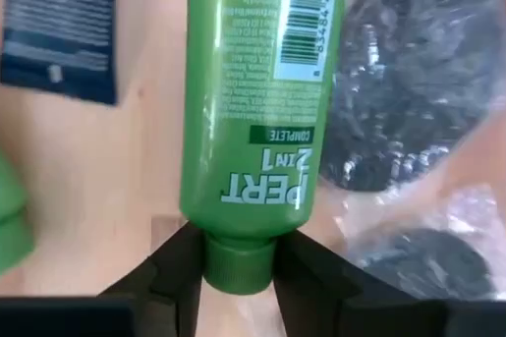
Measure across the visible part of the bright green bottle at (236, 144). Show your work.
Physical span ≈ 3.5 cm
Edges: (184, 143), (322, 148)
Apparent span = √((322 − 184)² + (148 − 143)²) = 138 px
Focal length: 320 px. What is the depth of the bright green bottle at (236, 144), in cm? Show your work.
Depth = focal length × physical span ÷ apparent span = 320 × 3.5 ÷ 138 = 8.1 cm
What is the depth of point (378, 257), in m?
0.143
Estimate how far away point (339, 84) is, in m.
0.125
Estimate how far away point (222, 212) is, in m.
0.082
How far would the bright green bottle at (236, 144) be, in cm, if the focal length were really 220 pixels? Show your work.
Depth = focal length × physical span ÷ apparent span = 220 × 3.5 ÷ 138 = 5.6 cm
